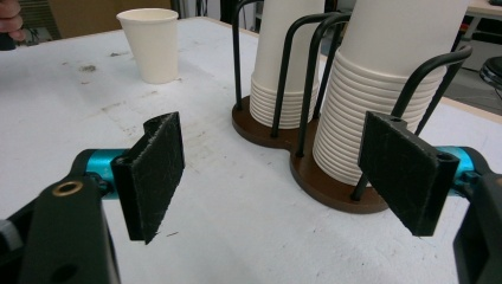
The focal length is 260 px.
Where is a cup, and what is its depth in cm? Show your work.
Position in the image: (148, 24)
Edge pixels: (129, 46), (177, 46)
Size in pixels = 177 - 129 = 48 px
Physical size ≈ 6.2 cm
Depth = focal length × physical size / size in pixels = 260 × 6.2 / 48 = 33.6 cm
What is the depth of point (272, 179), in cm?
23.9
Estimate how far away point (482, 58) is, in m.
1.402
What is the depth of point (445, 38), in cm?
15.6
